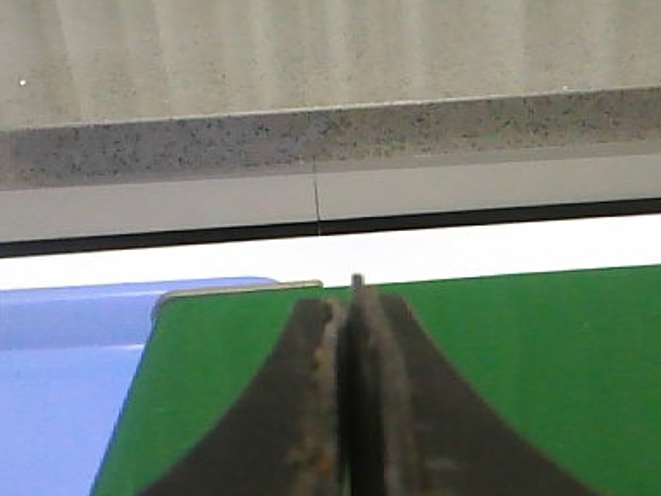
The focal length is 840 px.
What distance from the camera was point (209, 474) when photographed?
7.6 cm

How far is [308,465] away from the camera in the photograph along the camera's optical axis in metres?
0.078

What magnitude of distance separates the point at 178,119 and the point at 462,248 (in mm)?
205

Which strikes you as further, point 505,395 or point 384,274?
point 384,274

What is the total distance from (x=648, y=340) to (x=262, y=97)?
1.063ft

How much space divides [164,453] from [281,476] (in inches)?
9.74

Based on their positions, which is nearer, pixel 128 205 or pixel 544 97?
pixel 544 97

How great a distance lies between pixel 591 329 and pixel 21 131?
0.389 metres

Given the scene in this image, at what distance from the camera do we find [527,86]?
21.60 inches

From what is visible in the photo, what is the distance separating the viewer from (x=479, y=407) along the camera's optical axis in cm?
8.8

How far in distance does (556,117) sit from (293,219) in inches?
7.61

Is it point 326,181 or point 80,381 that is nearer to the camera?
point 80,381

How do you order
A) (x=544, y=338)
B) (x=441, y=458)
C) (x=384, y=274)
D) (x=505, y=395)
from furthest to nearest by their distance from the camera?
(x=384, y=274)
(x=544, y=338)
(x=505, y=395)
(x=441, y=458)

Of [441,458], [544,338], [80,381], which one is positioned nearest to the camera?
[441,458]

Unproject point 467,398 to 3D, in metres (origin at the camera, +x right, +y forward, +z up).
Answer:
(0.014, 0.090, -0.015)

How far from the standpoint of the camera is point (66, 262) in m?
0.587

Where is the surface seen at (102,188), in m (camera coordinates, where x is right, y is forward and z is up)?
(-0.157, 0.585, 0.041)

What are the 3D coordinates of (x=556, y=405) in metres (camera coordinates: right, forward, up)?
(0.082, 0.313, -0.056)

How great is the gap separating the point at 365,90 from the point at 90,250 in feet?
0.743

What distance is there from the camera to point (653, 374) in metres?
0.322

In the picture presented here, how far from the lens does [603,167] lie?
575 mm

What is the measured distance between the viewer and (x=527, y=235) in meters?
0.560

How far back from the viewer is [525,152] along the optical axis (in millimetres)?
561
